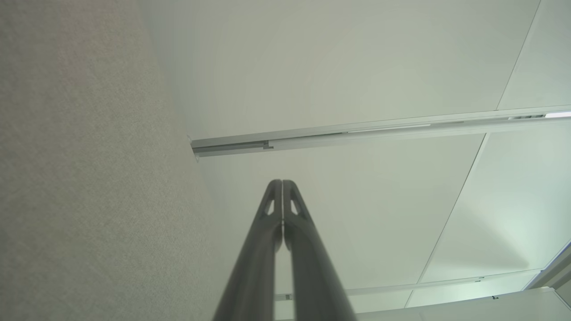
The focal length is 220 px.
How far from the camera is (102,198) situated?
0.18 m

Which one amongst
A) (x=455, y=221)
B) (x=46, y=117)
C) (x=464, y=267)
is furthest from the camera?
(x=464, y=267)

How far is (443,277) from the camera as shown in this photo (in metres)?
1.16

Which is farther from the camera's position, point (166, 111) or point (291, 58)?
point (291, 58)

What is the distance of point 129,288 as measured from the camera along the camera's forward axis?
0.657 ft

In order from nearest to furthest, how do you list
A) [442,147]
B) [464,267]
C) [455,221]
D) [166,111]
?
[166,111] < [442,147] < [455,221] < [464,267]

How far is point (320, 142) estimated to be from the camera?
2.360ft

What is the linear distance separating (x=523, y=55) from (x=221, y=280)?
0.99 meters

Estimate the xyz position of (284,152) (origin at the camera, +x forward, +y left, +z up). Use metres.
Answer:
(0.737, 0.001, 0.064)

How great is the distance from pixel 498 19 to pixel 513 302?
1.59 metres

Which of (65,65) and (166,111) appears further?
(166,111)

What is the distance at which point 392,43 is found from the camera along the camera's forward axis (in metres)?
0.56

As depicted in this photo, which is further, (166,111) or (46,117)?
(166,111)

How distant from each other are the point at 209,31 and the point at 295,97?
273mm

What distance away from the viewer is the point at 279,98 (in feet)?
2.08

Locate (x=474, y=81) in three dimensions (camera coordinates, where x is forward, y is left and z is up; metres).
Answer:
(0.620, -0.560, 0.266)

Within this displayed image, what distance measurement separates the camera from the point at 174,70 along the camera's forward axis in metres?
0.57

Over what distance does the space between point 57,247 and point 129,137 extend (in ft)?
0.40

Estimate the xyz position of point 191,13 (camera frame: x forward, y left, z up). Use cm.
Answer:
(50.5, 22.1, 37.5)

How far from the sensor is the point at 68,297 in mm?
143

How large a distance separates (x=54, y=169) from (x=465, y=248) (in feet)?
4.64

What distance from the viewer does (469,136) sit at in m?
0.71

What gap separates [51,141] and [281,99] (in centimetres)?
54.9
